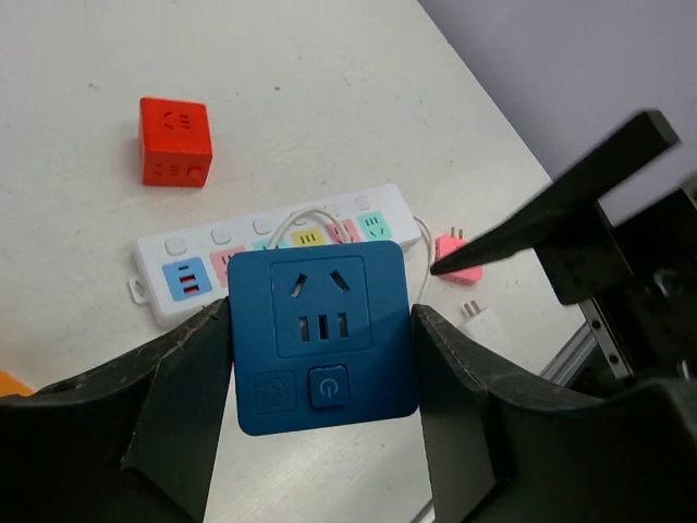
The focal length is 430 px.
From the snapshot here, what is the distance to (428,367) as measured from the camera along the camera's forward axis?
121 millimetres

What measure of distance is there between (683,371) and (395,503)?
0.938 ft

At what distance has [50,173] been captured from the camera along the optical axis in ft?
1.254

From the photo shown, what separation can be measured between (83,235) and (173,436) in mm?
345

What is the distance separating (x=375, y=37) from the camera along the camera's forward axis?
2.197ft

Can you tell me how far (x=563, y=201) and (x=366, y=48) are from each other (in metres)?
0.538

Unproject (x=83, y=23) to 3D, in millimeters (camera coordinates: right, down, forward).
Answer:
(-277, -261, 455)

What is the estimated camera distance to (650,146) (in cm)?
18.0

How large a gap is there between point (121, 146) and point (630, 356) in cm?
45.2

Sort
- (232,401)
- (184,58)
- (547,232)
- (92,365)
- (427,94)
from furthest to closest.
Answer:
(427,94), (184,58), (232,401), (92,365), (547,232)

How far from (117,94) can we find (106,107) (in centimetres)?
2.1

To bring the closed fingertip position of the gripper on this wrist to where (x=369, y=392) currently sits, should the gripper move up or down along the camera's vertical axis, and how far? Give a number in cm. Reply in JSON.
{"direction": "down", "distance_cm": 2.4}

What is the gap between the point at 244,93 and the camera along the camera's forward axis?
0.513 m

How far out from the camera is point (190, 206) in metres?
0.427

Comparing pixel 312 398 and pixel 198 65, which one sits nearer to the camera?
pixel 312 398

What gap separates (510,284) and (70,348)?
0.509 metres

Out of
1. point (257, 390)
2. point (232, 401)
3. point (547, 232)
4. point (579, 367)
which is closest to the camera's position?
point (257, 390)

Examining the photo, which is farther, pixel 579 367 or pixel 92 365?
pixel 579 367

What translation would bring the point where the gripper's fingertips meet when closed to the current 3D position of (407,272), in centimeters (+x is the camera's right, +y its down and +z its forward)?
(8.6, -0.8, 36.3)

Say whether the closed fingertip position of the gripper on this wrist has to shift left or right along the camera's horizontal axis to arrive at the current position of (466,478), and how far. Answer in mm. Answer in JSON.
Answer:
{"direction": "right", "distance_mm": 31}

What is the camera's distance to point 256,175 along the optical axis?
474 millimetres

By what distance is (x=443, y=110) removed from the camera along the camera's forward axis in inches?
26.36

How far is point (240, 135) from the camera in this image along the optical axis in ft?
1.595

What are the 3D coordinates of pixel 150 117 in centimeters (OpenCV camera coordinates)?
(-17.0, -13.3, 38.0)

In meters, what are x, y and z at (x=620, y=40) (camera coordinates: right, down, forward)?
(0.412, -0.331, 0.622)

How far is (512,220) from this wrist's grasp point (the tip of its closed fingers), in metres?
0.121
